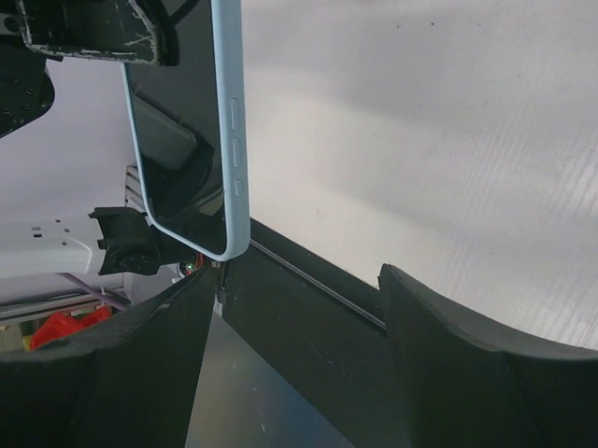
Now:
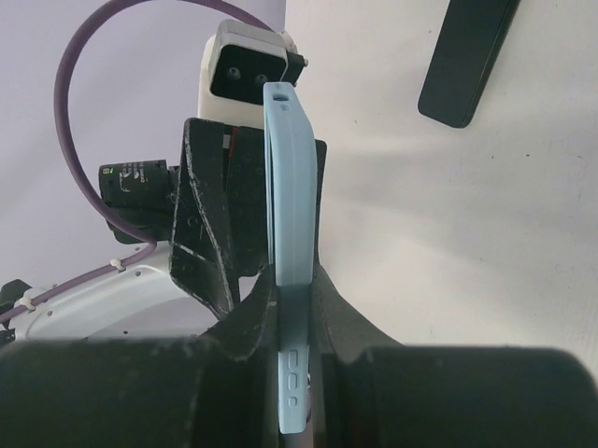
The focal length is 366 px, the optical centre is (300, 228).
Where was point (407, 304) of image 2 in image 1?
[296, 188]
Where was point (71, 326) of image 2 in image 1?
out of view
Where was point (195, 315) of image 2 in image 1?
[43, 218]
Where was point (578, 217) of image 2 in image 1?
[469, 86]
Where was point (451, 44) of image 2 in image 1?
out of view
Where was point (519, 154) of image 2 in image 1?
[425, 23]
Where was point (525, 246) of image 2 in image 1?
[418, 118]
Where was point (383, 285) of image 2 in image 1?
[272, 171]
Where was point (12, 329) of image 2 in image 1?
out of view
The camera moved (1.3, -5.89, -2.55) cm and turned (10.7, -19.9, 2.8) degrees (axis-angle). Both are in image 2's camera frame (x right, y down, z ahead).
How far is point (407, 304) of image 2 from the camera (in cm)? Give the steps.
Same point in image 1: (296, 188)
Lens distortion: small
Corrected for the turn = (296, 188) rotated by (-10.7, 19.9, -2.8) degrees = (428, 254)
Parallax in y = 254 - 304 = -50 px
Pixels from centre = 254 - 228 = 26 px
Depth = (focal length * move down - pixels from centre * move ahead) / parallax = (366 * (-5.89) - 26 * (-2.55)) / (-50) = (-2155.74 - (-66.3)) / (-50) = -2089.44 / (-50) = 41.8 cm
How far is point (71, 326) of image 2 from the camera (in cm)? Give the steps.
Same point in image 1: out of view, so can't triangulate
Depth ≈ 34.8 cm
